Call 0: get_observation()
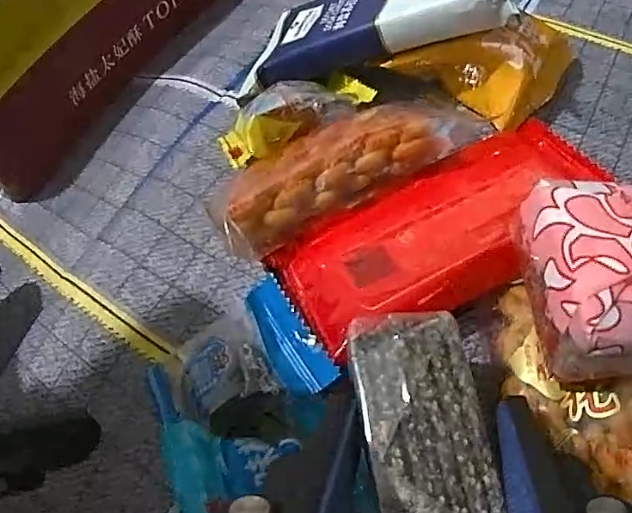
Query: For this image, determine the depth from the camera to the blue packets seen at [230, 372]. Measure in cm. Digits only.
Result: 13.9
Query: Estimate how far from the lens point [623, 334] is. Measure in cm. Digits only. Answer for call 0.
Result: 9.8
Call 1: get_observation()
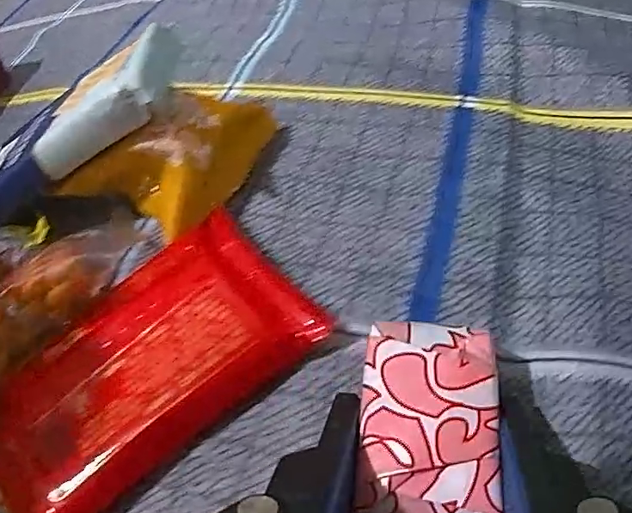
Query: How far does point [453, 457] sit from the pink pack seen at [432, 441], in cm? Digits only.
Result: 0.5
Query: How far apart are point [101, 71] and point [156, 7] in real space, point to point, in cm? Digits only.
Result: 16.7
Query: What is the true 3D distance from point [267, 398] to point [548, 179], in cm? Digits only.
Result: 11.5
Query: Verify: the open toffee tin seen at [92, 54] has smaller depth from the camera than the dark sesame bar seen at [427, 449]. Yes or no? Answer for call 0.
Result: No.
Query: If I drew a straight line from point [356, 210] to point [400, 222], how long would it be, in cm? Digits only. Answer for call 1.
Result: 1.6
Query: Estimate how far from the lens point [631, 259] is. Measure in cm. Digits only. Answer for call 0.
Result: 10.5
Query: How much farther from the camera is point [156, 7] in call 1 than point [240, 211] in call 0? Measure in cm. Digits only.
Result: 14.5
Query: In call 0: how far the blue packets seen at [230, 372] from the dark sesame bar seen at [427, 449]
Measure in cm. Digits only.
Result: 6.0
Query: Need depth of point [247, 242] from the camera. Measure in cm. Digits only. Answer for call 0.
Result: 16.9
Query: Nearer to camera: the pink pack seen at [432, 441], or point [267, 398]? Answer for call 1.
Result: pink pack seen at [432, 441]
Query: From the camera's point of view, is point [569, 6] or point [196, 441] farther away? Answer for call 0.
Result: point [569, 6]
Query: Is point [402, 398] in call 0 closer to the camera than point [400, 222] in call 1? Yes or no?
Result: Yes.
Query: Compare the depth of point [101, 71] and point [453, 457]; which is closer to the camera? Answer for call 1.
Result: point [453, 457]
